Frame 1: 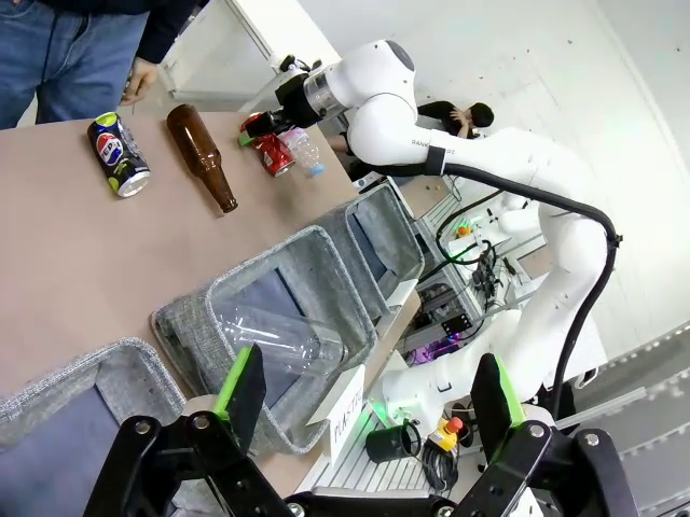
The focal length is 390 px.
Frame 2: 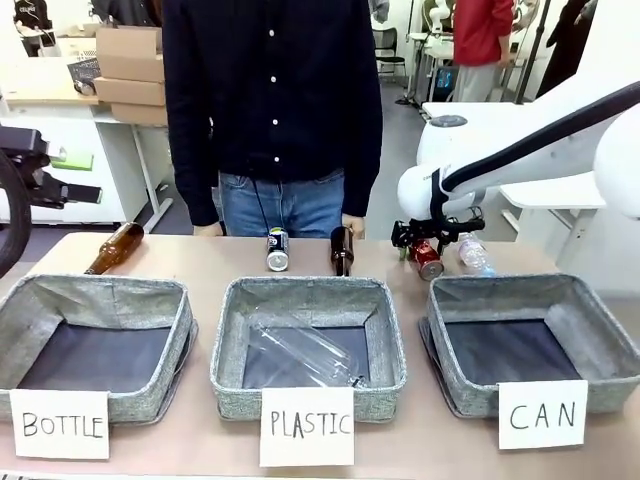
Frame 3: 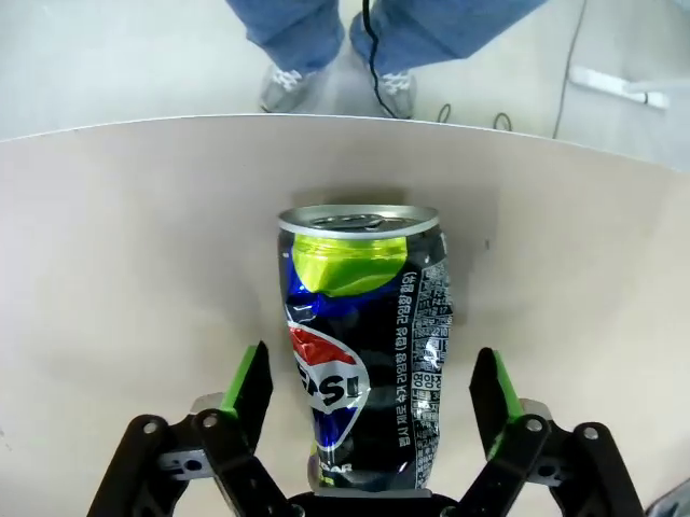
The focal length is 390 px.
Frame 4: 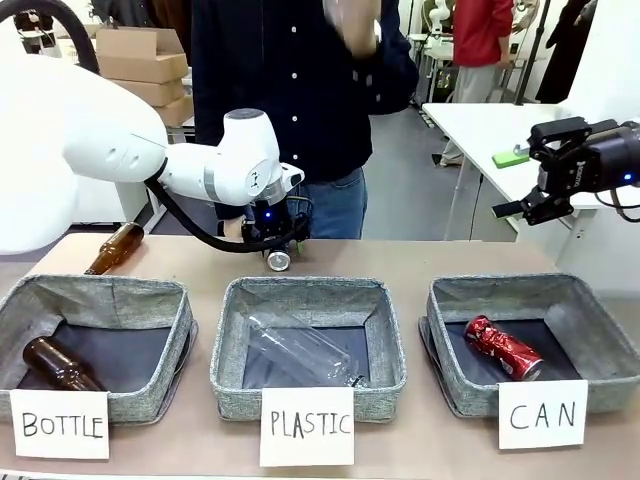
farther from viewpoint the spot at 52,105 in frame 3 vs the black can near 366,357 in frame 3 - The spot at 52,105 in frame 3.
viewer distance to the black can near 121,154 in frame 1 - 43.6 cm.
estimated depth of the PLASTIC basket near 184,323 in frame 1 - 39.6 cm.
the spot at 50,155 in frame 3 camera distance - 12.6 cm.
